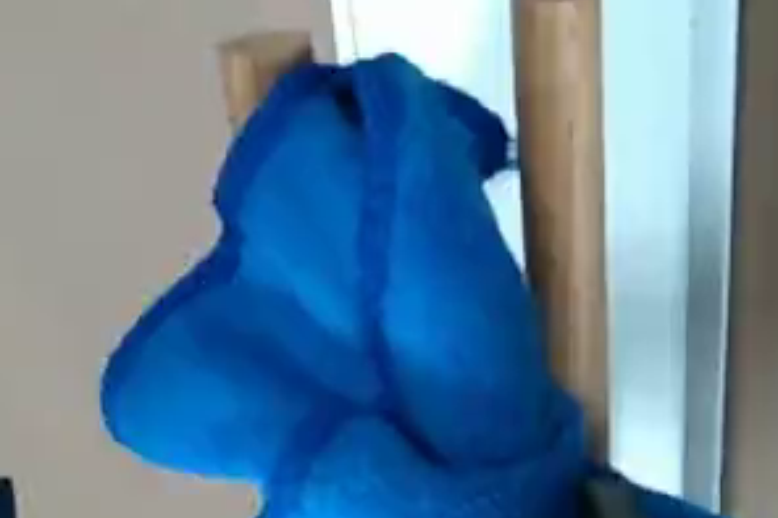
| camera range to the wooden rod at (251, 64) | 157 millimetres. |
